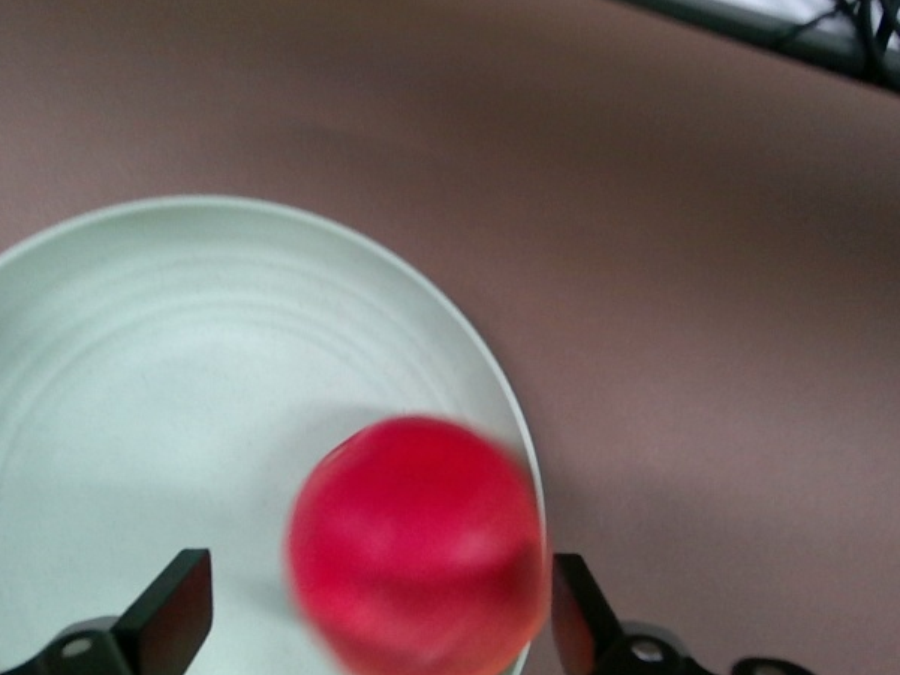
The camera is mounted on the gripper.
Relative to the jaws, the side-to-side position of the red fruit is 0.9 cm right.
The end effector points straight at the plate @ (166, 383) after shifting 8.3 cm left and 4.3 cm up.
